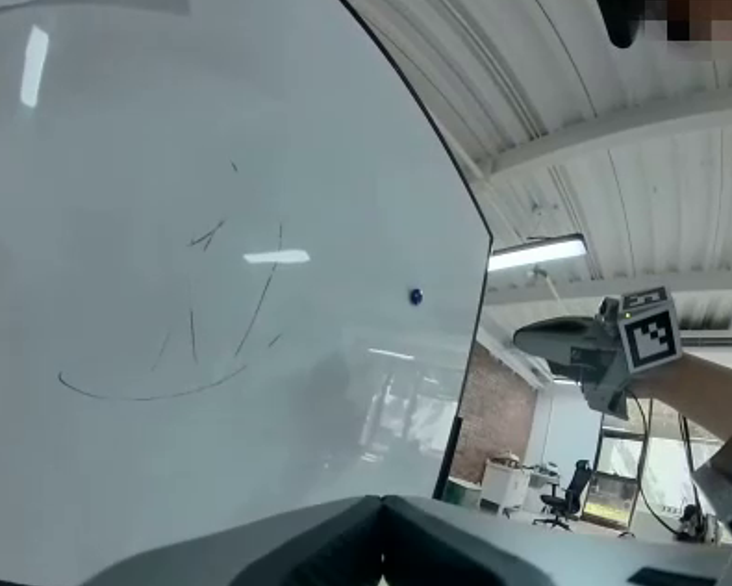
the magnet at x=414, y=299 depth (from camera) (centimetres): 53
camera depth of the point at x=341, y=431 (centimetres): 38
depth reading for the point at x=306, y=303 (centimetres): 35
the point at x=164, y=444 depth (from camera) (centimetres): 21
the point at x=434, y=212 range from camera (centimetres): 61
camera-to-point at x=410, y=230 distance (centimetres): 53
